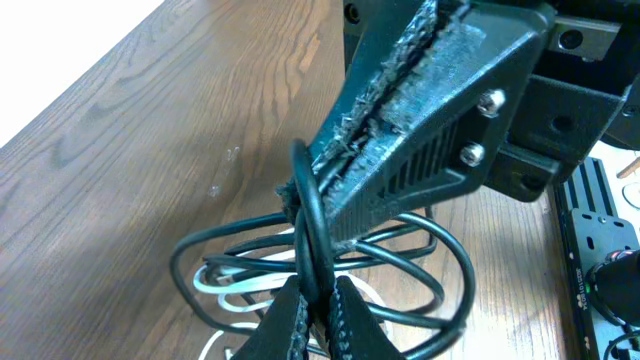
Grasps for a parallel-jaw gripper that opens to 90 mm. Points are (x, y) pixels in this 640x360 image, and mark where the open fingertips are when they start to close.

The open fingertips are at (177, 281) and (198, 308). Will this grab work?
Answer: No

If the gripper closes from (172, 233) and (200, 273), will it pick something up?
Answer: Yes

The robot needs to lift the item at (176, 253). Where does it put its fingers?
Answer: [[154, 299], [219, 246]]

